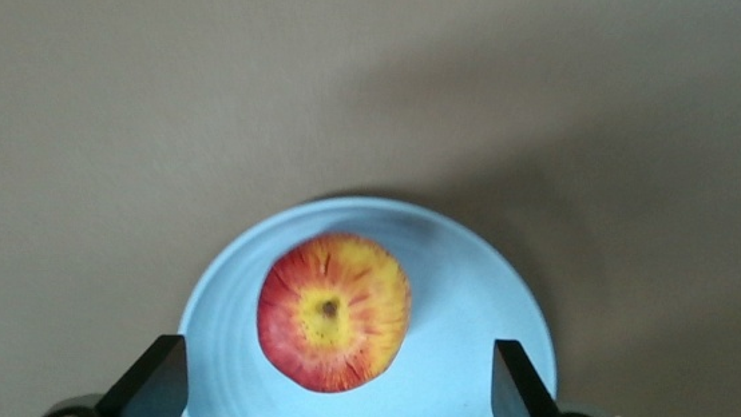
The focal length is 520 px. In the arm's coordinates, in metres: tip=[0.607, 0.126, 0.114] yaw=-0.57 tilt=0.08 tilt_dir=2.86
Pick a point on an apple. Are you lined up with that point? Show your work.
Apple: pixel (335, 296)
Going straight down, the gripper lands at: (361, 300)
Gap right in the image ≈ -0.012 m
Gap up in the image ≈ 0.002 m
Image right, in the arm's axes = (cos(yaw), sin(yaw)) = (cos(-0.57), sin(-0.57)) = (0.842, -0.540)
Image up, in the arm's axes = (-sin(yaw), cos(yaw)) = (0.540, 0.842)
Move = gap right × image right + gap up × image up = -0.012 × (0.842, -0.540) + 0.002 × (0.540, 0.842) = (-0.009, 0.008) m
New position = tip + move = (0.607, 0.126) + (-0.009, 0.008) = (0.598, 0.134) m
Distance to move = √((-0.009)² + 0.008²) = 0.012 m
Lined up (within 0.02 m)? 0.012 < 0.02, so yes
